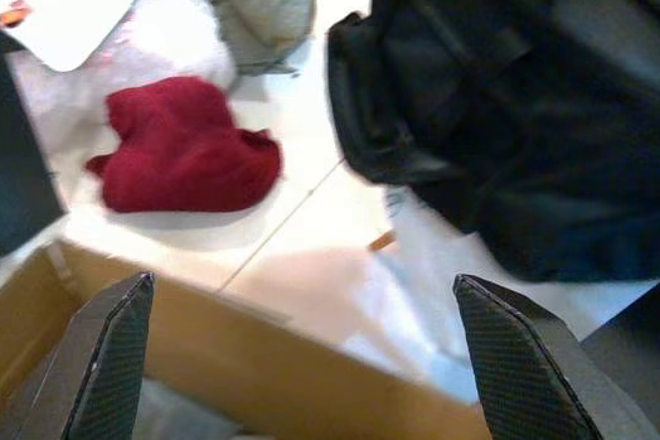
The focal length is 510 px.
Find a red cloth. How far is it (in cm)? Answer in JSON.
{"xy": [183, 158], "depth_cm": 94.5}
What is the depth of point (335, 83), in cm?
63.0
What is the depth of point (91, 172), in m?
1.06
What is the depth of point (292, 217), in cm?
105.2
